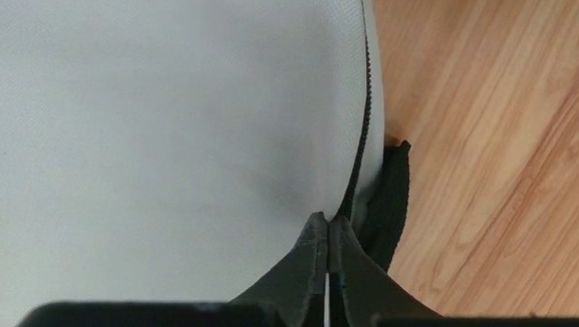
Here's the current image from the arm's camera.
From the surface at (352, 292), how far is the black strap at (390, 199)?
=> 97 mm
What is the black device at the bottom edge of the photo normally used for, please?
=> Gripping and holding objects
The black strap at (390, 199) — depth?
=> 172 mm
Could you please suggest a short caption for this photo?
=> Pale grey item with black edging on wood-grain surface
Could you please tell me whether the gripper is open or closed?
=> Closed, or nearly closed
